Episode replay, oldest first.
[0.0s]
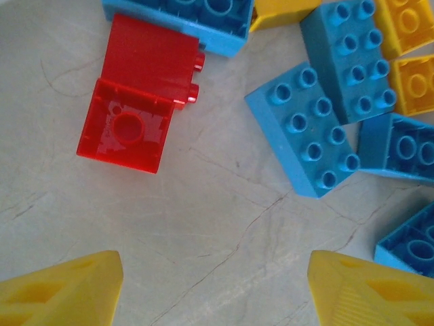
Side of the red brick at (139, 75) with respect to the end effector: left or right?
left
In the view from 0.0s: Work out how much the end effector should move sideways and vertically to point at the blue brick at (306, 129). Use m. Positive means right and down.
[0.045, -0.030]
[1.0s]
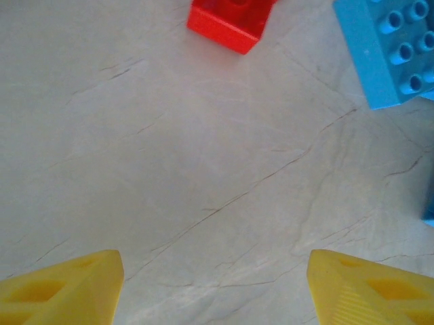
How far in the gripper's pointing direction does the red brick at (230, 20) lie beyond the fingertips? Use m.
0.056
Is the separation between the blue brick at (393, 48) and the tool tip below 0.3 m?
yes
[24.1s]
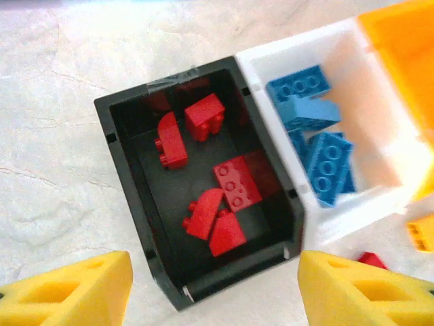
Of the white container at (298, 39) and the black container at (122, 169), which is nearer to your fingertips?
black container
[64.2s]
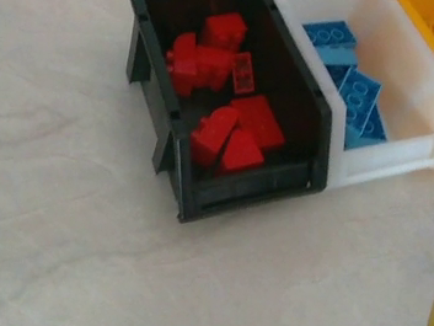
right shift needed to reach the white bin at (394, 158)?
yes
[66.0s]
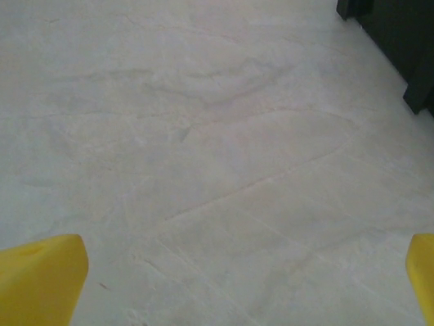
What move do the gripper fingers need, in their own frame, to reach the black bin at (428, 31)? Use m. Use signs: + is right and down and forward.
[0.094, -0.046, 0.100]
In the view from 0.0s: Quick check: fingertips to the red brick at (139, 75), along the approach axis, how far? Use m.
0.052
